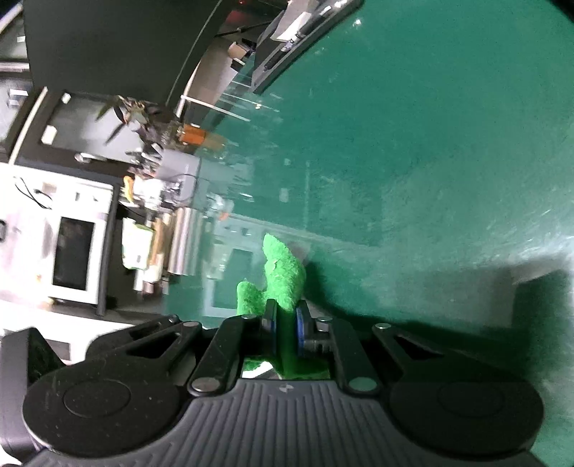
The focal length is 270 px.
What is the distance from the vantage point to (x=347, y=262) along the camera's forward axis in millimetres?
171

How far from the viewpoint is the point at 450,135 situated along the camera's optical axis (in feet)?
0.388

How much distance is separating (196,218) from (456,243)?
1.544 ft

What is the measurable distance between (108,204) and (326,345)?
1042 mm

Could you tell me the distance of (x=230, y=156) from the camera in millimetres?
397

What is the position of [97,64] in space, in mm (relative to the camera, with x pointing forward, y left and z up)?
(278, 305, 292)

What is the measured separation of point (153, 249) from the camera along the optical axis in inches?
21.14

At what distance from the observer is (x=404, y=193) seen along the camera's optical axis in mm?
142

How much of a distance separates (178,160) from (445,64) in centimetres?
54.7

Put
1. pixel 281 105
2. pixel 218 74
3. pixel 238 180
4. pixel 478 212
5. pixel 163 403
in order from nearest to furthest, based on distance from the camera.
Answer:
1. pixel 163 403
2. pixel 478 212
3. pixel 281 105
4. pixel 238 180
5. pixel 218 74

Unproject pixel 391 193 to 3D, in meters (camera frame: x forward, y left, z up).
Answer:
(0.150, -0.064, 0.030)

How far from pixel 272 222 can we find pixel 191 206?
1.169 ft

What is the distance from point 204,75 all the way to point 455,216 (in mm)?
1811

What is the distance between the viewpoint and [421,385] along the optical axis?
5.2 cm

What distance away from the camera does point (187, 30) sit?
0.256 m

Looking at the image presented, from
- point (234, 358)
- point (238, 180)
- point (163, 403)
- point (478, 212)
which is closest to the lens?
point (163, 403)

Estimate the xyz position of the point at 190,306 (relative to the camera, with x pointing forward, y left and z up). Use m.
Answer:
(0.451, 0.170, -0.112)

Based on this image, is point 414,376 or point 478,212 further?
point 478,212

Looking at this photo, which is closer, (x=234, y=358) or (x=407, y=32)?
(x=234, y=358)

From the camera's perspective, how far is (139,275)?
91.5 cm

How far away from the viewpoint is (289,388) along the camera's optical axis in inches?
2.14

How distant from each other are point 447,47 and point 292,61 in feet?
0.733

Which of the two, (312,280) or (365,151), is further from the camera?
(312,280)
